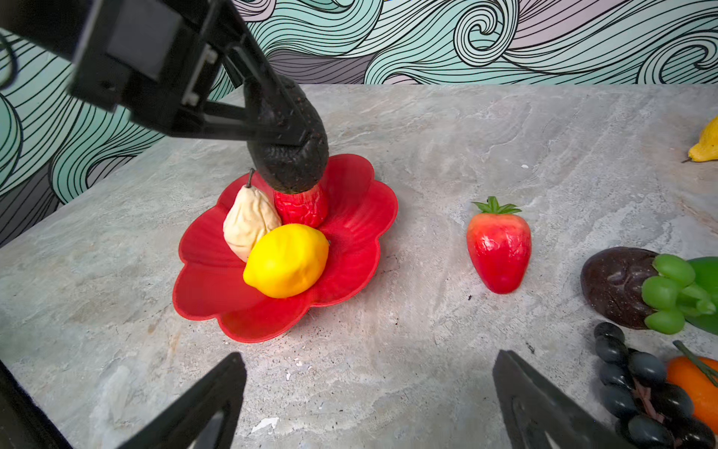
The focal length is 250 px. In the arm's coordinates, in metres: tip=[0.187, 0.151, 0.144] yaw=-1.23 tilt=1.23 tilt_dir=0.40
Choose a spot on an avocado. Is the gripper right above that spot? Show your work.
Avocado: at (292, 167)
Spot straight below the gripper: (394, 422)
Error right in the picture ≈ -0.053 m
Error up in the picture ≈ 0.121 m
Picture right, in the arm's axes = (cos(yaw), sin(yaw)) = (cos(-1.23), sin(-1.23)) = (0.334, -0.942)
Picture up, in the arm's axes = (-sin(yaw), cos(yaw)) = (0.942, 0.334)
Move = error right * picture right + error up * picture up = -0.053 * (0.334, -0.942) + 0.121 * (0.942, 0.334) = (0.096, 0.090) m
Goal = tip + move = (0.187, 0.151) + (0.096, 0.090) = (0.283, 0.241) m
Distance to move = sqrt(0.096^2 + 0.090^2) = 0.132 m
Lined up (within 0.02 m)? 0.132 >= 0.02, so no
